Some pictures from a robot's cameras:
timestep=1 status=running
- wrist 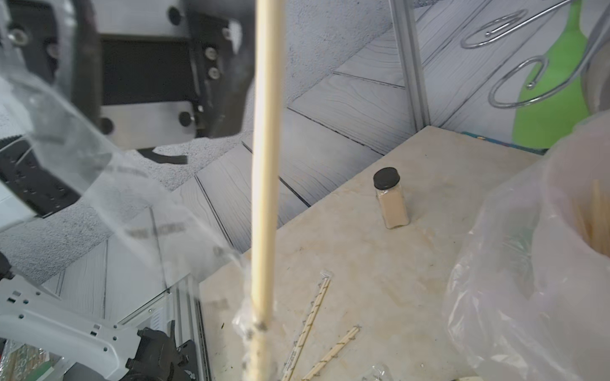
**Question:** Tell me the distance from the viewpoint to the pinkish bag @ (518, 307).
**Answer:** Close to 199 mm.

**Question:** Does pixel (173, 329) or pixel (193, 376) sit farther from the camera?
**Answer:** Pixel (173, 329) is further away.

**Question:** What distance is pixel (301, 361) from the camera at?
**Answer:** The camera is 427 mm from pixel (301, 361).

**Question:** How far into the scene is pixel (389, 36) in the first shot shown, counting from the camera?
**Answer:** 701 mm, roughly.

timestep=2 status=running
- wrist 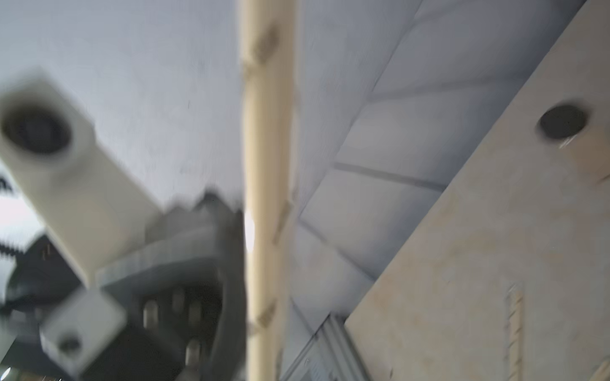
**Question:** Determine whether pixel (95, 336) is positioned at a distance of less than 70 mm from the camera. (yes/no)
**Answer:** no

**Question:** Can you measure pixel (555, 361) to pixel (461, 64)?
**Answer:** The distance is about 454 mm.

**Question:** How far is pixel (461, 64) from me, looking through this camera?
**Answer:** Around 587 mm.

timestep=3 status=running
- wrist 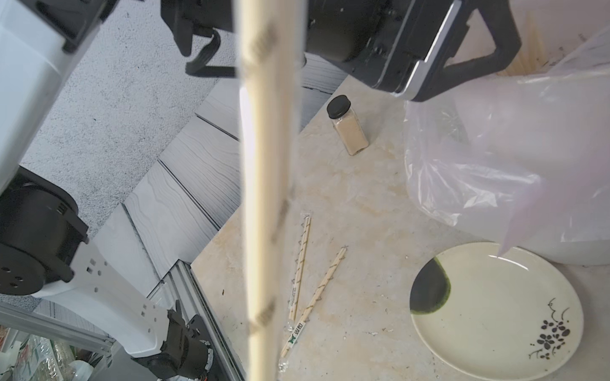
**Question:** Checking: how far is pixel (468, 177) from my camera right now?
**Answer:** Estimated at 227 mm.

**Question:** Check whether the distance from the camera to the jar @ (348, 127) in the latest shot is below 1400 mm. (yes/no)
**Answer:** yes

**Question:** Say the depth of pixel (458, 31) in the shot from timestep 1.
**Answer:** Its depth is about 624 mm.

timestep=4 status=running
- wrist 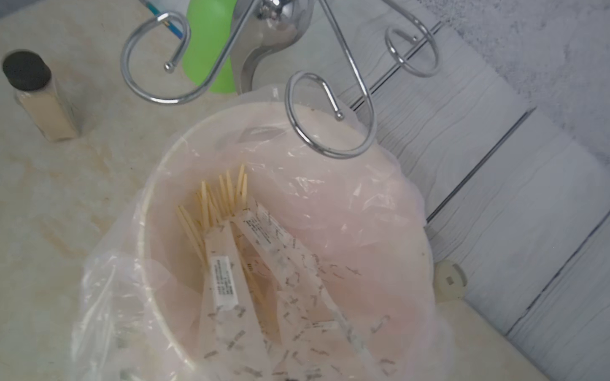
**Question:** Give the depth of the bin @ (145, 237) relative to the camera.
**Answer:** About 145 mm from the camera.

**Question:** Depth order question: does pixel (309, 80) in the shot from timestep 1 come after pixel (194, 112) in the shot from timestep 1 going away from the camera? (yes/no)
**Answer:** yes

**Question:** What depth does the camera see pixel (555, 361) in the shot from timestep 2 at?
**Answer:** About 354 mm from the camera.

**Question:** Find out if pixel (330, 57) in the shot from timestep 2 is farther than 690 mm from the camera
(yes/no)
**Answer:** no

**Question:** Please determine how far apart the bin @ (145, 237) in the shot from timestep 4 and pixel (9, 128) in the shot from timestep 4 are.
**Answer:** 394 mm or so.

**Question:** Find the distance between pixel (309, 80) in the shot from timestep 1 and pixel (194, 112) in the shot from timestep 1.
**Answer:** Approximately 542 mm.

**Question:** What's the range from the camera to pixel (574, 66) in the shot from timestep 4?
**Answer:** 298 mm from the camera.

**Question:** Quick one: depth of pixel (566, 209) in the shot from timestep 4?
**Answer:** 366 mm, roughly.

